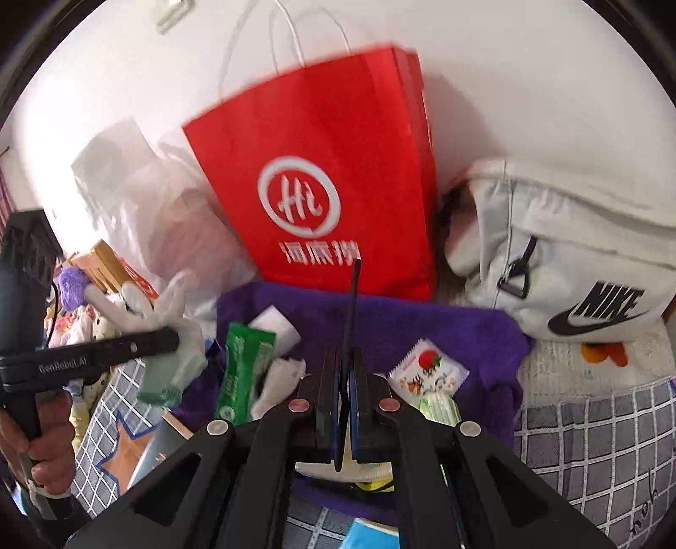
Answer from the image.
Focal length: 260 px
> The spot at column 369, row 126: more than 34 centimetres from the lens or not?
no
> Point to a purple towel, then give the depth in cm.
column 465, row 334, 24 centimetres
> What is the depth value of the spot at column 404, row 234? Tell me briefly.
The depth of the spot at column 404, row 234 is 23 centimetres.
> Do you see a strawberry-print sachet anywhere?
yes
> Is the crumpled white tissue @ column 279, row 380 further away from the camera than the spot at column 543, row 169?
yes
